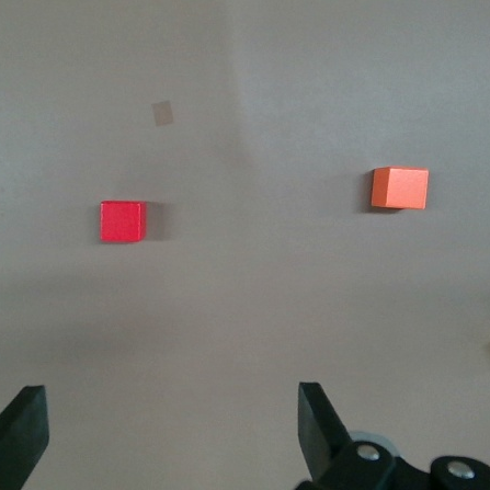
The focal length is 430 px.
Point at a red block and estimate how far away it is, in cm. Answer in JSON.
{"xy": [122, 216], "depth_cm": 51.9}
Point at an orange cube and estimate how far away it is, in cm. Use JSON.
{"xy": [399, 187], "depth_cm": 50.9}
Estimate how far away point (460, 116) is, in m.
0.548
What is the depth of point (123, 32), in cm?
54.1
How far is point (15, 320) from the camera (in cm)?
58.1
